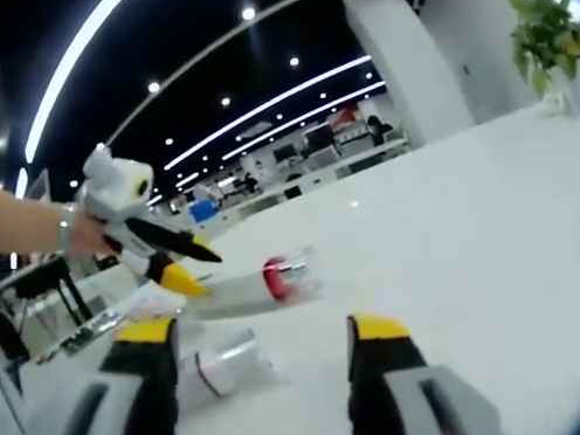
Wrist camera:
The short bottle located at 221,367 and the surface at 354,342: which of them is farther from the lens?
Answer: The short bottle located at 221,367.
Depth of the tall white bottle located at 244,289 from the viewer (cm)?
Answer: Approximately 23.0 cm.
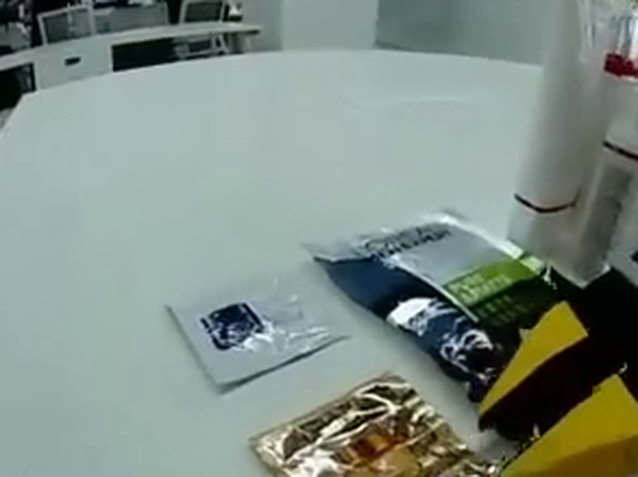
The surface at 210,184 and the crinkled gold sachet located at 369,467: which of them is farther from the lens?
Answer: The surface at 210,184.
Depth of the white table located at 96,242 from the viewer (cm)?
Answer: Approximately 25.3 cm.
